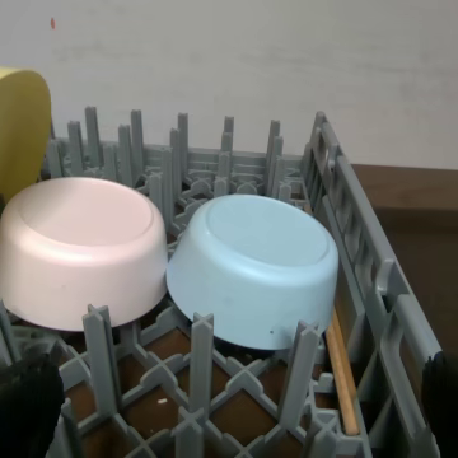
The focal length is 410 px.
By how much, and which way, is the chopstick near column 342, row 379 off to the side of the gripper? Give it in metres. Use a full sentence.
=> The side-to-side move that centers the gripper on the chopstick near column 342, row 379 is 0.068 m right.
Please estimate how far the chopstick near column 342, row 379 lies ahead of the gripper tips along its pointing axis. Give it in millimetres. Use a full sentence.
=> The forward distance from the fingertips along the gripper's axis to the chopstick near column 342, row 379 is 124 mm.
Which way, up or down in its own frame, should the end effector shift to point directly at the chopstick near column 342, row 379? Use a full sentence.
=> In the gripper's frame, the vertical direction toward the chopstick near column 342, row 379 is down.
